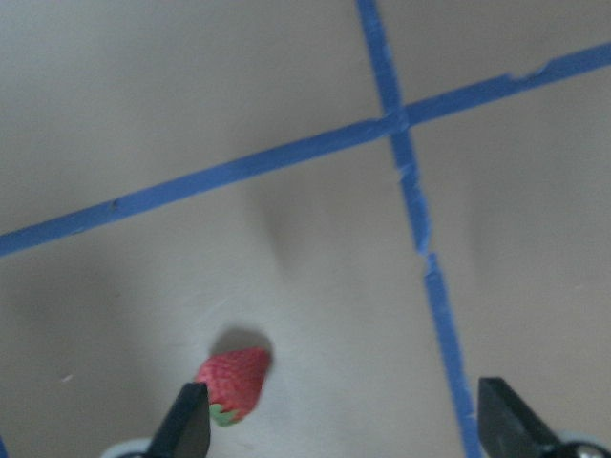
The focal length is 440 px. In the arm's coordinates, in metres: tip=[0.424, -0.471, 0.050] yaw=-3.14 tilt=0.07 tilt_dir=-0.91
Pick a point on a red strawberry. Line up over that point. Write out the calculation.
Red strawberry: at (234, 374)
Spot straight below the gripper: (338, 343)
Error right in the picture: about -0.046 m
Error up in the picture: about -0.007 m
Picture right, in the arm's axes = (cos(yaw), sin(yaw)) = (cos(-3.14), sin(-3.14)) = (-1.000, -0.002)
Picture up, in the arm's axes = (-sin(yaw), cos(yaw)) = (0.002, -1.000)
Move = error right * picture right + error up * picture up = -0.046 * (-1.000, -0.002) + (-0.007) * (0.002, -1.000) = (0.046, 0.007) m
Target = tip + move = (0.424, -0.471) + (0.046, 0.007) = (0.470, -0.464) m
Length of the move = sqrt(0.046^2 + 0.007^2) = 0.047 m
Lined up before the move (within 0.02 m)? 0.047 >= 0.02, so no
